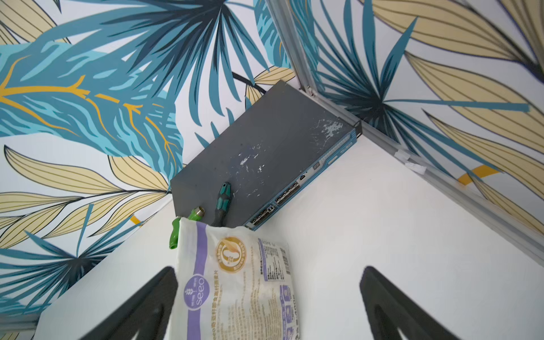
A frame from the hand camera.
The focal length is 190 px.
[request] Identify the purple label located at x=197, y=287 and give its position relative to the camera as x, y, z in millimetres, using the axes x right, y down, z forward.
[reply] (-76, 122, 207)
